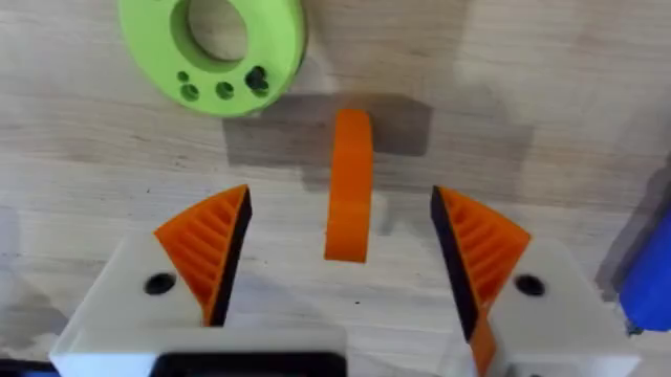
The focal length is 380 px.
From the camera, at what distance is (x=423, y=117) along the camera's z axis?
0.232 metres

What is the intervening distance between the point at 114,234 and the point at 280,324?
0.509 feet

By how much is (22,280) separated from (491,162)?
1.243 ft

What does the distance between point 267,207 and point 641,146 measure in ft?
0.804

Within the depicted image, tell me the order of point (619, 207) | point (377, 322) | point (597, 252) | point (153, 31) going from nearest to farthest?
1. point (153, 31)
2. point (619, 207)
3. point (597, 252)
4. point (377, 322)

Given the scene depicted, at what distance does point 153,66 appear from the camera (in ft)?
0.647

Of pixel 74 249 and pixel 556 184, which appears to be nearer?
pixel 556 184

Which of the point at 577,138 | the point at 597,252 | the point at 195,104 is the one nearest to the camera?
the point at 195,104

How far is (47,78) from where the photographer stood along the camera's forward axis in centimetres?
22.2

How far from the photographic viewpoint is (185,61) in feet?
0.639

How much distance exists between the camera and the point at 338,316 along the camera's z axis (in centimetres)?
33.4

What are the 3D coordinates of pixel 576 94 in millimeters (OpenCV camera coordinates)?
(137, -51, 222)

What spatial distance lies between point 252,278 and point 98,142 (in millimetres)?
148

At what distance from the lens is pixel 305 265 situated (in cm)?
30.1

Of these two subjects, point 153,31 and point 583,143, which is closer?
point 153,31

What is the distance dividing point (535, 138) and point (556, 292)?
0.530 ft

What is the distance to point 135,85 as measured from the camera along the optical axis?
22.3 centimetres

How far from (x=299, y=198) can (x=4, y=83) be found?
186mm

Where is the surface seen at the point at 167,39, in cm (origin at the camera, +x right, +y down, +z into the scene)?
(-8.5, -7.1, 18.9)

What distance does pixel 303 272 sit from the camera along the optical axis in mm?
306

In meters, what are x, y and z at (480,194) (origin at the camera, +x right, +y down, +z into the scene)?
(0.096, 0.008, 0.261)

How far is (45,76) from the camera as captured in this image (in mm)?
222
